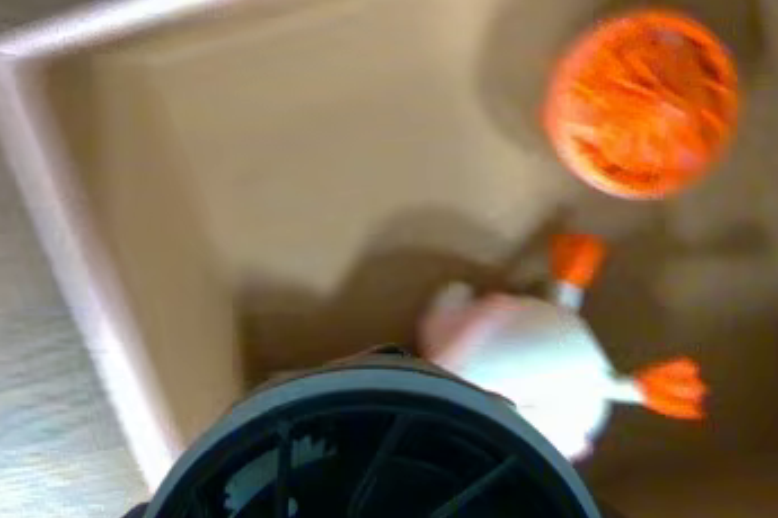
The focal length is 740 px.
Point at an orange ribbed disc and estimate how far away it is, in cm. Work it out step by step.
Position in the image: (639, 113)
Endpoints: (576, 171), (712, 36)
Apparent size = √((712 - 576)² + (171 - 36)²) = 192 px
Real size ≈ 5.1 cm
Distance = focal length × real size / apparent size = 740 × 5.1 / 192 = 19.7 cm
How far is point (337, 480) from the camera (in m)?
0.084
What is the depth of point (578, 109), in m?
0.204
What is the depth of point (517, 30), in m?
0.221
